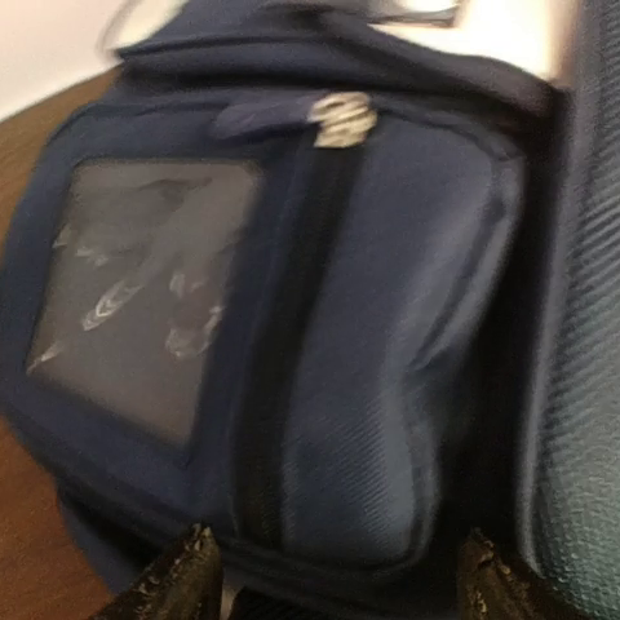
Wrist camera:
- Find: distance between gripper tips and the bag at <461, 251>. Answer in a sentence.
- It's 2.8 inches.
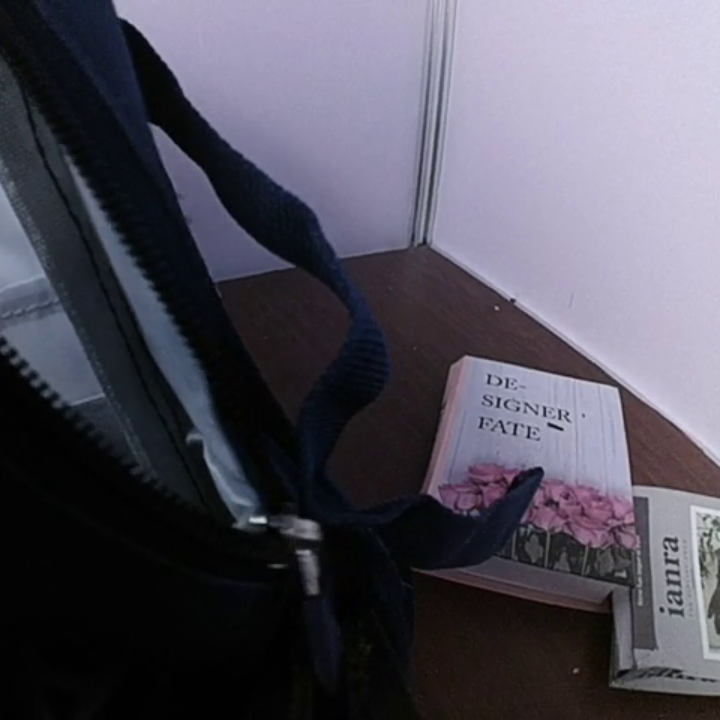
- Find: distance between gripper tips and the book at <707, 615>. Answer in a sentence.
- It's 12.8 inches.
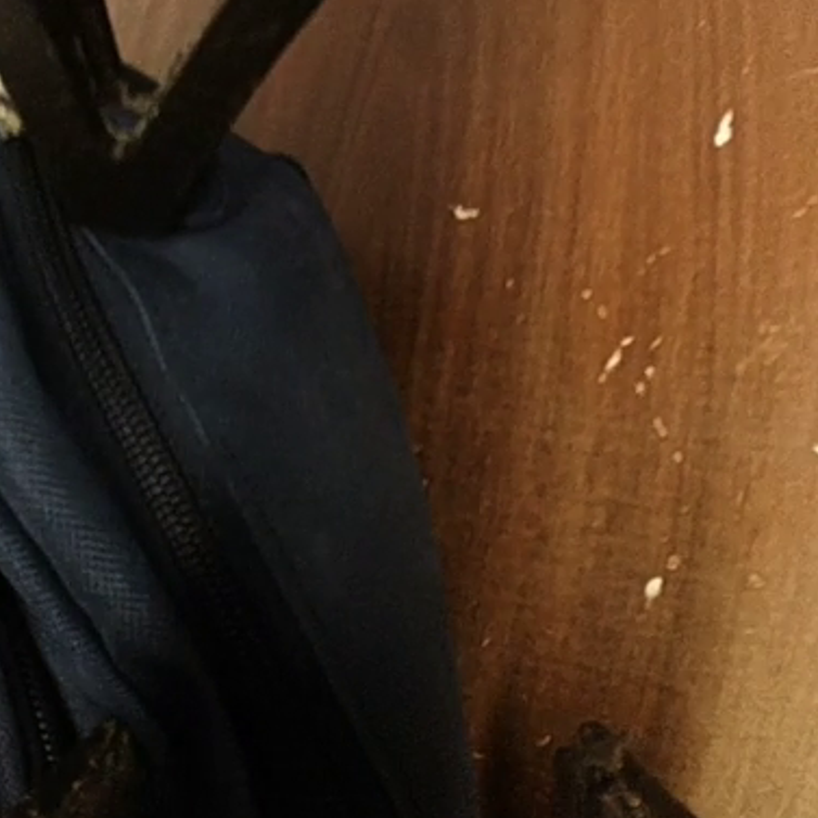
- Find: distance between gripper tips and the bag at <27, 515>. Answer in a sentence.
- It's 2.2 inches.
